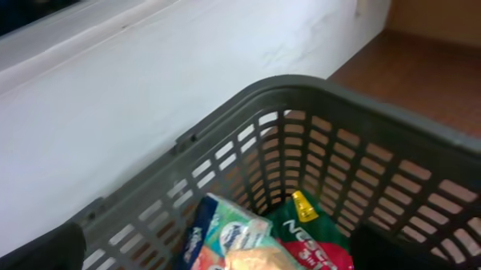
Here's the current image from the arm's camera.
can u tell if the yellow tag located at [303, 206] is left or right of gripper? right
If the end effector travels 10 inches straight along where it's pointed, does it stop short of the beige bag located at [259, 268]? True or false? false
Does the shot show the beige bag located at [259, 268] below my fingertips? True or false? true
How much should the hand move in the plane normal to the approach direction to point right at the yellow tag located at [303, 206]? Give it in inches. right: 4.9, then down: 7.9
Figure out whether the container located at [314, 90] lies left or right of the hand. right
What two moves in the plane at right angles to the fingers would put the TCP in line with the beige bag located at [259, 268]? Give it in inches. right: 1.4, then down: 6.5
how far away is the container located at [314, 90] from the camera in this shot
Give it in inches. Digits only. 11.7
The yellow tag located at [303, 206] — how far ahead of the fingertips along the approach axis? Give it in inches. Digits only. 10.2
